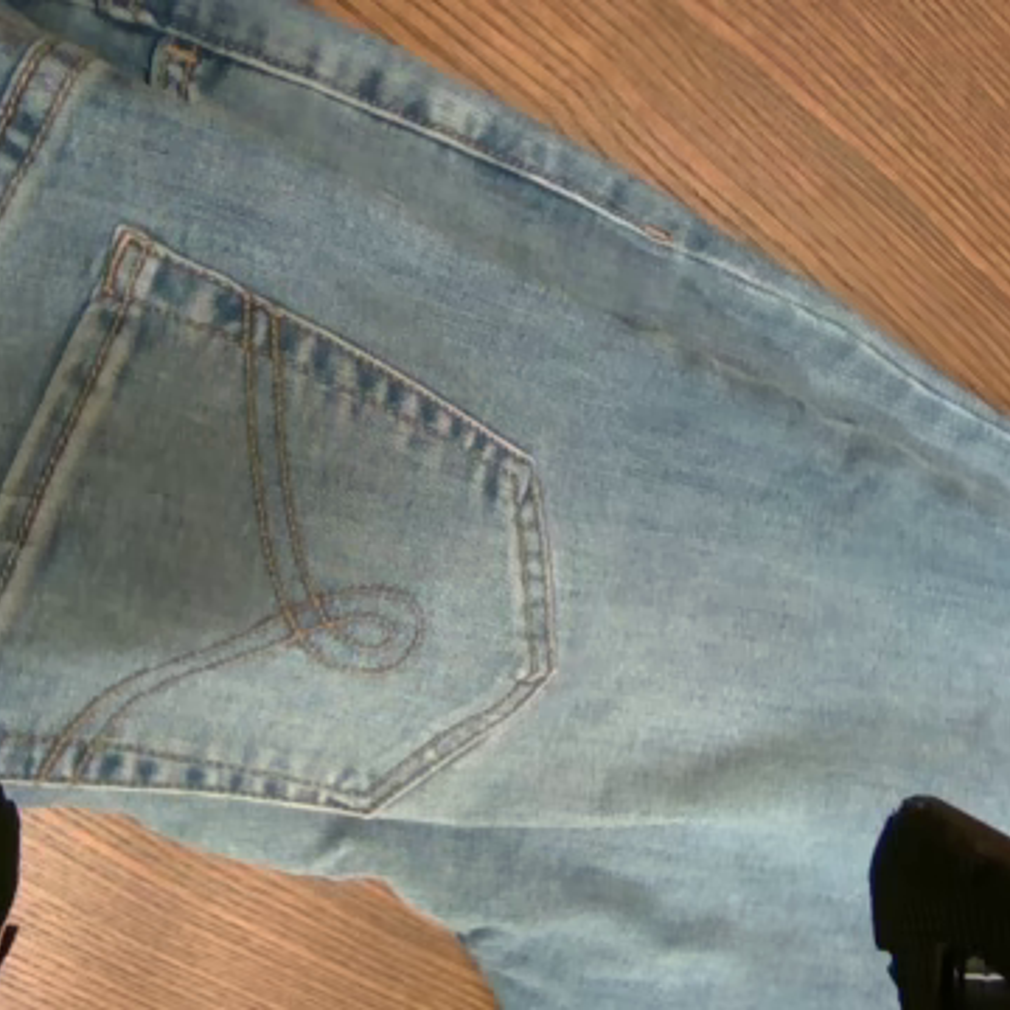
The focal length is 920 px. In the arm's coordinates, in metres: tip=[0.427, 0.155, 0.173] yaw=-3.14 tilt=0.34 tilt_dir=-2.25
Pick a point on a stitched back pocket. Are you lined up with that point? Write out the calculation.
Stitched back pocket: at (253, 562)
Where the gripper would land: (318, 505)
Error right in the picture ≈ -0.019 m
Error up in the picture ≈ -0.016 m
Picture right, in the arm's axes = (cos(yaw), sin(yaw)) = (cos(-3.14), sin(-3.14)) = (-1.000, -0.002)
Picture up, in the arm's axes = (-sin(yaw), cos(yaw)) = (0.002, -1.000)
Move = error right · picture right + error up · picture up = -0.019 · (-1.000, -0.002) + (-0.016) · (0.002, -1.000) = (0.019, 0.016) m
Target = tip + move = (0.427, 0.155) + (0.019, 0.016) = (0.446, 0.171) m
Distance to move = √(0.019² + 0.016²) = 0.025 m
Lined up (within 0.02 m)? 0.025 ≥ 0.02, so no
